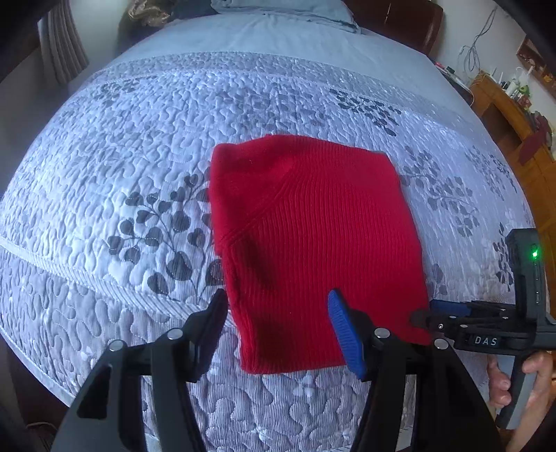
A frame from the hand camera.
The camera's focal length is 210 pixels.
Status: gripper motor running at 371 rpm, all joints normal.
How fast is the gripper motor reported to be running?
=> The gripper motor is reported to be running at 371 rpm.
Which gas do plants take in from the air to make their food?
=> Carbon dioxide
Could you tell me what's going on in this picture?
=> A piece of red clothing lies folded on a bed with a patterned cover. Black gripper fingers reach in from the bottom, and a person's hand holds a similar black device at the right. Part of a wooden desk or shelf with small items on it shows in the upper right corner.
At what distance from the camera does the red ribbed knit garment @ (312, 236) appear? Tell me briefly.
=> Roughly 201 mm from the viewpoint.
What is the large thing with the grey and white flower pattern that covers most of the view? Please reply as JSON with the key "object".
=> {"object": "bedspread"}
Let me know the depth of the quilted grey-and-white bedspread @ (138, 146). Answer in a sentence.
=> Its depth is about 257 mm.
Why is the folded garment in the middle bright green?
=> It's red, not green.
